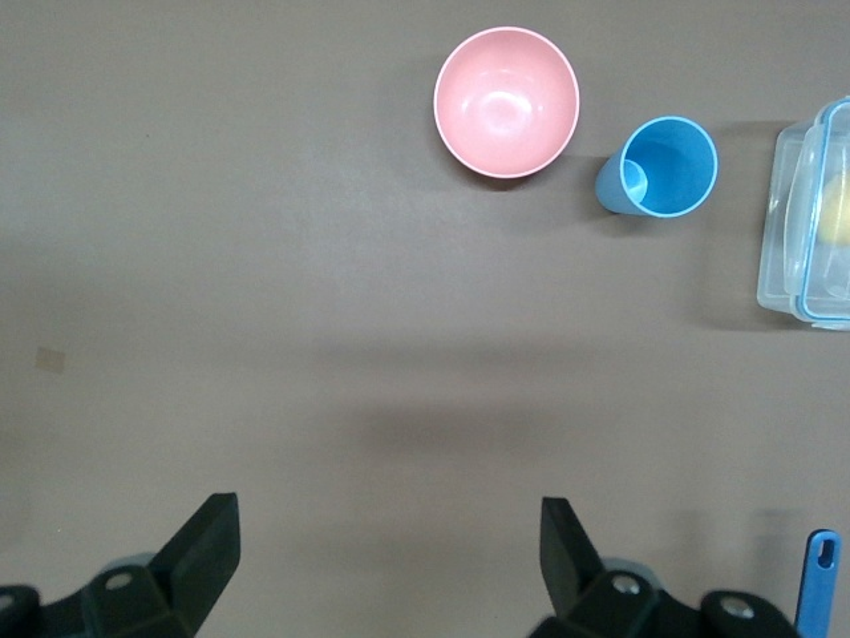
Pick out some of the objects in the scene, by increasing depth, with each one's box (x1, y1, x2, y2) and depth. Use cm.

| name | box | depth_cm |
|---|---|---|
| clear plastic container | [757, 97, 850, 330] | 47.1 |
| blue cup | [595, 116, 719, 218] | 49.3 |
| blue handled utensil | [796, 529, 841, 638] | 49.7 |
| pink bowl | [434, 27, 579, 178] | 51.2 |

